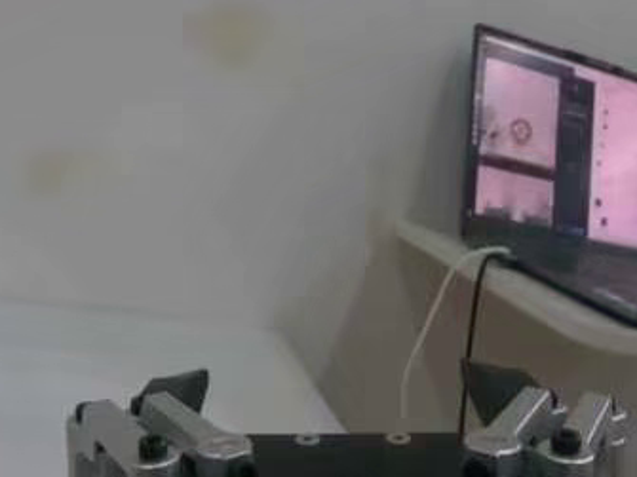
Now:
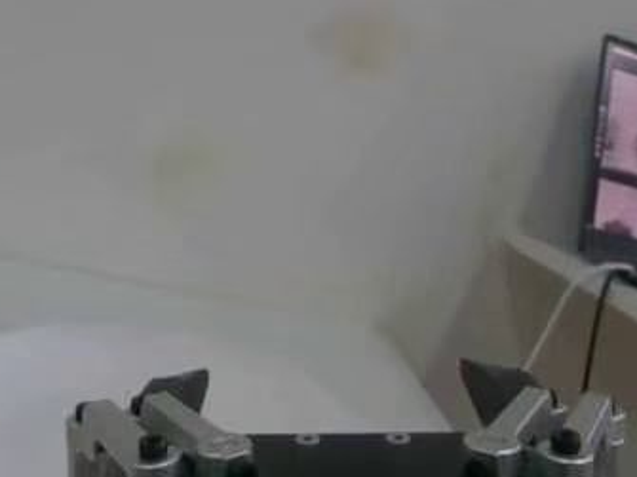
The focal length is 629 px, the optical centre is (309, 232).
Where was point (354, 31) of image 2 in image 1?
[223, 27]
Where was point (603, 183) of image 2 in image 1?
[482, 169]
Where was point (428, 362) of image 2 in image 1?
[325, 361]
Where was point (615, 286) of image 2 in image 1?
[490, 269]
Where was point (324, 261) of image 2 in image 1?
[210, 265]
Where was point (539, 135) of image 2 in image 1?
[419, 125]
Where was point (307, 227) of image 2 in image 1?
[189, 231]
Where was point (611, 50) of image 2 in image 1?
[483, 39]
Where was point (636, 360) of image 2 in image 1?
[528, 339]
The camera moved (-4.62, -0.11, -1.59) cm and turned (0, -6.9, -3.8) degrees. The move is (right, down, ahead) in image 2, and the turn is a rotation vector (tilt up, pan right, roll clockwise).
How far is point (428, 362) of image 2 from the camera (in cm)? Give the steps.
Same point in image 1: (325, 361)
Lens distortion: small
With the camera's turn undone = (325, 361) rotated by (0, 6.9, 3.8) degrees = (393, 366)
Disparity in x = 393 - 428 = -35 px
Pixels from centre = 393 - 309 = 84 px
Depth = (focal length * move right - pixels from centre * move ahead) / disparity = (629 * (-4.62) - 84 * (-1.59)) / (-35) = (-2905.98 - (-133.56)) / (-35) = -2772.42 / (-35) = 79.2 cm
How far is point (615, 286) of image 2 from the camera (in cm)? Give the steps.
Same point in image 1: (490, 269)
Lens distortion: small
With the camera's turn undone = (490, 269) rotated by (0, 6.9, 3.8) degrees = (572, 286)
Disparity in x = 572 - 615 = -43 px
Pixels from centre = 572 - 309 = 263 px
Depth = (focal length * move right - pixels from centre * move ahead) / disparity = (629 * (-4.62) - 263 * (-1.59)) / (-43) = (-2905.98 - (-418.17)) / (-43) = -2487.81 / (-43) = 57.9 cm
